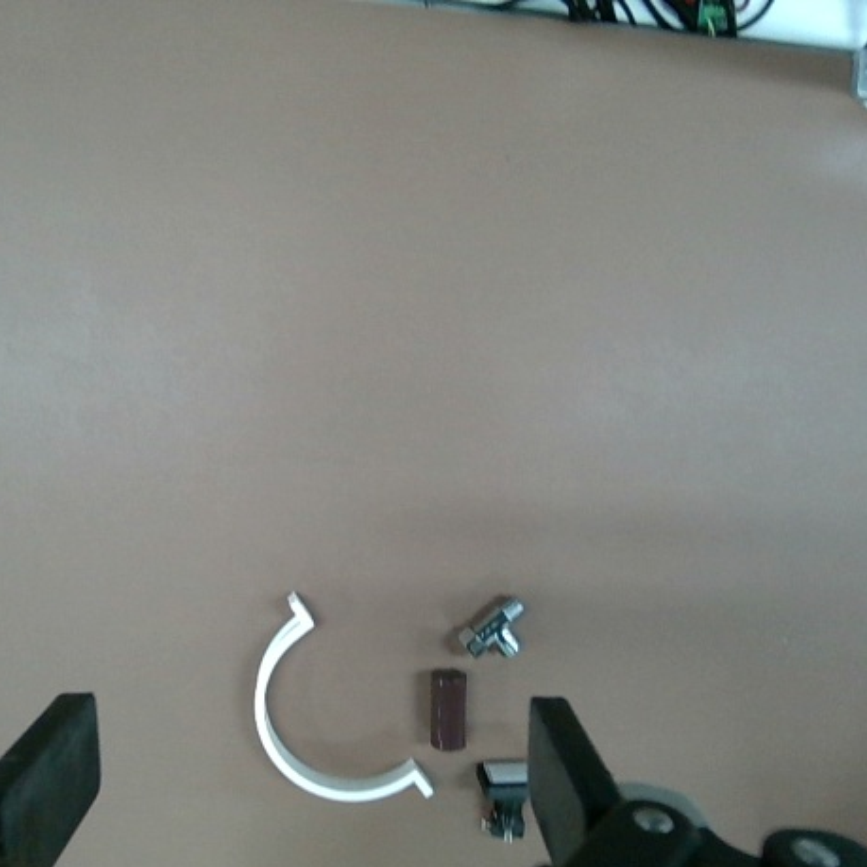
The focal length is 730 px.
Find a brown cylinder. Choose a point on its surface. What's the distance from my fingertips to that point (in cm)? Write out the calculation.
Where the fingertips would meet: pixel (313, 738), depth ≈ 16.4 cm
Brown cylinder: pixel (448, 684), depth ≈ 59.5 cm
Ahead = object depth − fingertip depth = 59.5 − 16.4 = 43.1 cm
Right of the fingertips ≈ 8.3 cm
Down from the fingertips ≈ 11.9 cm
Total distance = √(ahead² + right² + down²) = √(43.1² + 8.3² + 11.9²) = 45.5 cm
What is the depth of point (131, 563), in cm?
59.1
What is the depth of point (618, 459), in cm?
62.4
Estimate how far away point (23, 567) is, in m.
0.583
